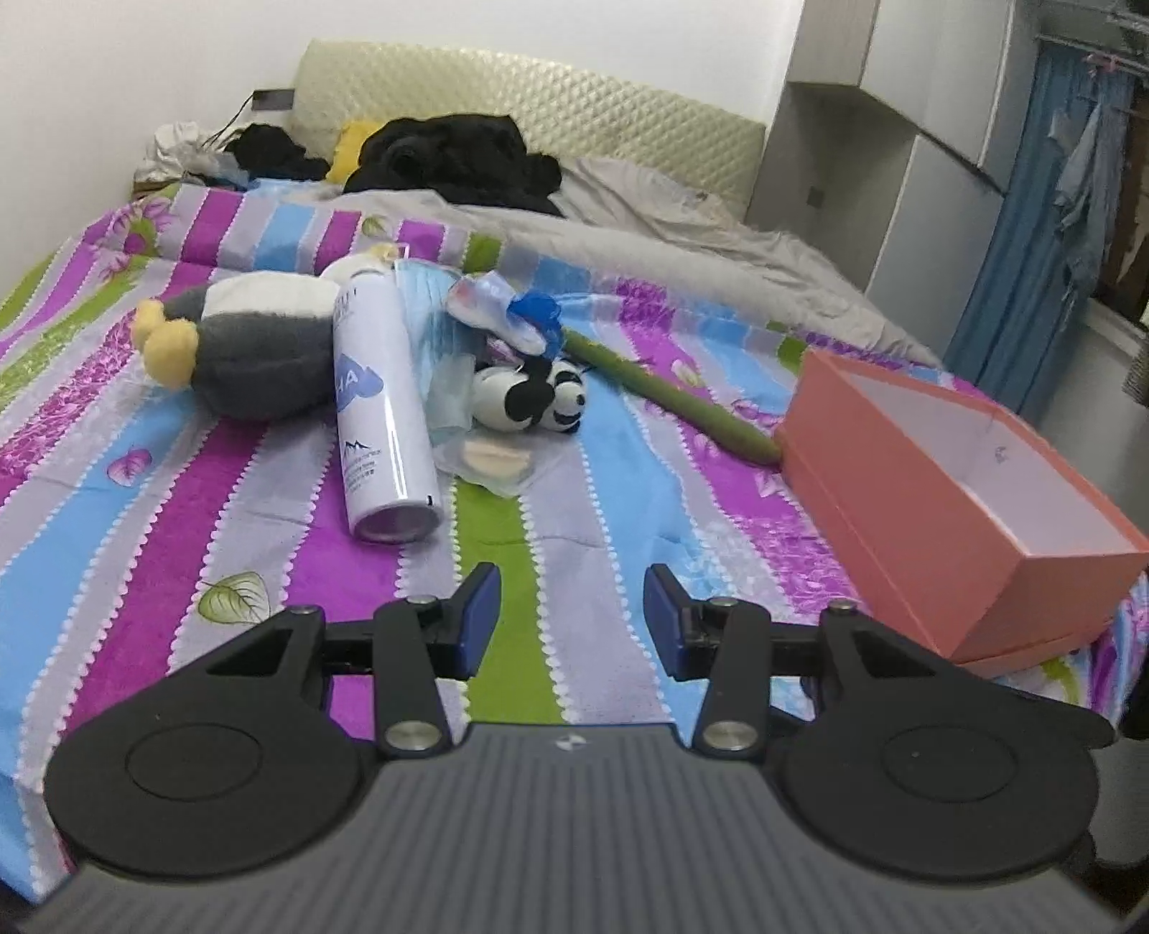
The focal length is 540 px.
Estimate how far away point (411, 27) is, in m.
1.515
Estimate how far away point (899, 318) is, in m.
2.051
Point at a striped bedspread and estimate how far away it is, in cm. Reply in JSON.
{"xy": [157, 526], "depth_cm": 27.3}
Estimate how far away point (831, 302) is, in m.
1.011
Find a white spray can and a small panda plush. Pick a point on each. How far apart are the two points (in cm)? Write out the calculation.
White spray can: pixel (385, 445), depth ≈ 31.9 cm
Small panda plush: pixel (544, 390), depth ≈ 43.3 cm
Gap in the image plane ≈ 10.4 cm
Depth gap = 43.3 - 31.9 = 11.4 cm
Straight-line distance = sqrt(gap in the image plane^2 + depth gap^2) = sqrt(10.4^2 + 11.4^2) = 15.4 cm
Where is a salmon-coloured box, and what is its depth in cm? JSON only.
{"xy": [967, 533], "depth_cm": 27.2}
